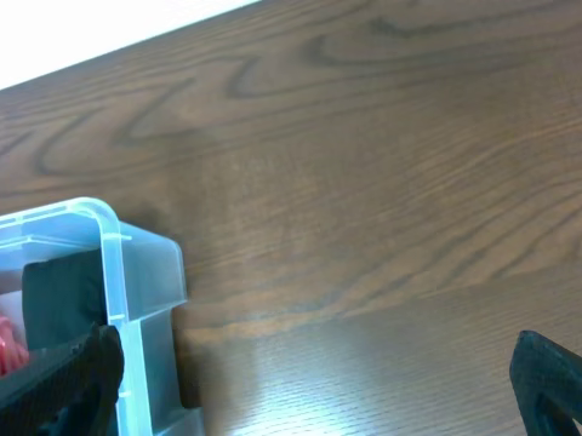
| the spot at (545,252) distance to camera | 34.0 centimeters |
| the spot at (80,82) distance to camera | 46.5 centimeters |
| the spot at (479,32) distance to camera | 37.7 centimeters |
| the spot at (107,119) distance to camera | 45.2 centimeters |
| the spot at (75,162) distance to camera | 45.3 centimeters |
